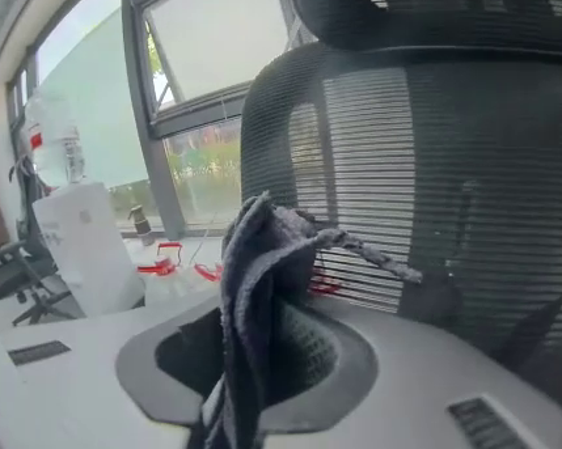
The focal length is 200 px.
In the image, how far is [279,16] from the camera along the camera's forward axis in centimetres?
68.5

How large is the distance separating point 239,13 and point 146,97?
704 mm

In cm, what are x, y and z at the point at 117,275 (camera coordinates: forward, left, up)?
(84.5, 84.0, -30.5)

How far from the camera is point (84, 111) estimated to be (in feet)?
2.961

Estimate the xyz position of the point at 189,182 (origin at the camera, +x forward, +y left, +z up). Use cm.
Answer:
(110.3, 55.3, 24.5)

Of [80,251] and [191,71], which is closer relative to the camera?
[80,251]

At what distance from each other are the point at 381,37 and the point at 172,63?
4.253 ft

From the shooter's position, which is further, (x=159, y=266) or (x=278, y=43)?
(x=278, y=43)

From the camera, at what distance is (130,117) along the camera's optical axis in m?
0.903

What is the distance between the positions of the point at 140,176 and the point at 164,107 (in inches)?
18.74

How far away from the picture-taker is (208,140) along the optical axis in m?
0.969

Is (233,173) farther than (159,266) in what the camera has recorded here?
Yes

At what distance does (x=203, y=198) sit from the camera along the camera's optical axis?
1144 millimetres

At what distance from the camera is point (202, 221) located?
4.019 ft

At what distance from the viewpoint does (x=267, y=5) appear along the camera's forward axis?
0.653m

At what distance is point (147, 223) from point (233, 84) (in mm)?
1007

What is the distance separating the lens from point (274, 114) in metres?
0.171

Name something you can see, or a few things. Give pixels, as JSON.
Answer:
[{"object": "grey cloth", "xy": [248, 402]}]
